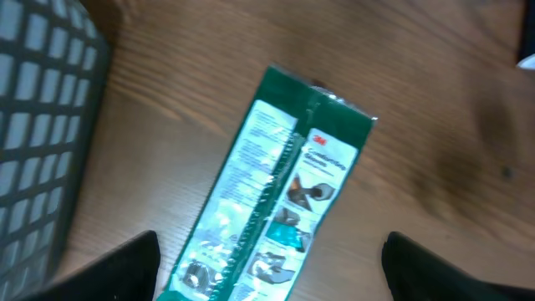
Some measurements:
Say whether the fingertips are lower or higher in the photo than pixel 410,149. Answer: Lower
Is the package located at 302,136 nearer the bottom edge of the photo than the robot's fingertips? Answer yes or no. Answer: No
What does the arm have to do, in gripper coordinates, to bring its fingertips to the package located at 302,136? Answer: Right by 1.4 inches, then down by 1.9 inches, then forward by 8.2 inches
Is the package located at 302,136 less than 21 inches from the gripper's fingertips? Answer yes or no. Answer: Yes
